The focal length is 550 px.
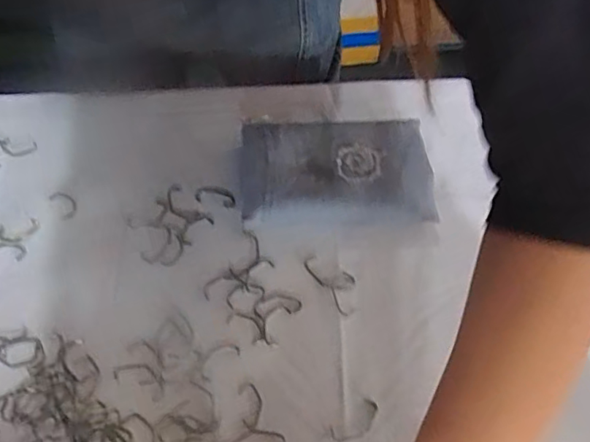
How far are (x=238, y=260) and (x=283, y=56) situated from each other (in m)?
0.266

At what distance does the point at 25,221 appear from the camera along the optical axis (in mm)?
476

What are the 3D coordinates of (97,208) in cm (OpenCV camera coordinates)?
(-16.9, -1.0, 48.1)

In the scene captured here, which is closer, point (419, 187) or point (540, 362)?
point (540, 362)

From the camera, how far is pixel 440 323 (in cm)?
41.1

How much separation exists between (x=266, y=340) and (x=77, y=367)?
0.448 feet

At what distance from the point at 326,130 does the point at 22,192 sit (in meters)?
0.273

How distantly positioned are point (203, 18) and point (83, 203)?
240mm

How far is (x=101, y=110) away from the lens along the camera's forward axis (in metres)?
0.539

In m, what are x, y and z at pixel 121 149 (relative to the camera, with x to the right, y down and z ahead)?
(-0.159, -0.066, 0.516)

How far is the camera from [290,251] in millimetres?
456

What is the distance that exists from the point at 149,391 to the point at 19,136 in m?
0.289

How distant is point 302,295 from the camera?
1.433 feet

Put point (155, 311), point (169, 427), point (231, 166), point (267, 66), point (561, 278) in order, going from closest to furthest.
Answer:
point (561, 278), point (169, 427), point (155, 311), point (231, 166), point (267, 66)

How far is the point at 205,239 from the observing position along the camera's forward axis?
0.468 metres

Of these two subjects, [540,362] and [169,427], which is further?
[169,427]

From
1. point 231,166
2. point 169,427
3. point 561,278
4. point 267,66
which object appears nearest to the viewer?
point 561,278

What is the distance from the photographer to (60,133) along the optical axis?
1.738ft

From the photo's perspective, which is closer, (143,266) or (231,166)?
(143,266)

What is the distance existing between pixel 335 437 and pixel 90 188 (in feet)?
0.973

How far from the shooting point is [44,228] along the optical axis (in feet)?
1.547

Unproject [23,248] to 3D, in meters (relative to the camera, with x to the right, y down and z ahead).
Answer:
(-0.223, 0.023, 0.463)

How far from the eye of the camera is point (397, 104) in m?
0.536
